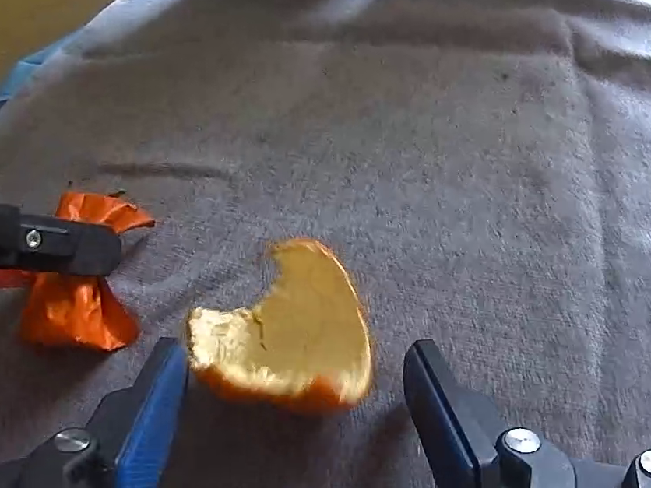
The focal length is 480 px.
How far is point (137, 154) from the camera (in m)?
0.233
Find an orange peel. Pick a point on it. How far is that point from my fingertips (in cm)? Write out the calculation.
Where the fingertips would meet: at (295, 353), depth: about 12.9 cm
Orange peel: at (298, 352), depth: about 11.2 cm
Forward = object depth - fingertip depth = 11.2 - 12.9 = -1.7 cm
Right of the fingertips: about 0.1 cm
Down from the fingertips: about -0.5 cm
Distance = sqrt(forward^2 + right^2 + down^2) = sqrt((-1.7)^2 + 0.1^2 + (-0.5)^2) = 1.8 cm
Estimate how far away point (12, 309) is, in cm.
18.8
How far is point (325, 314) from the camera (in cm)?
11.8
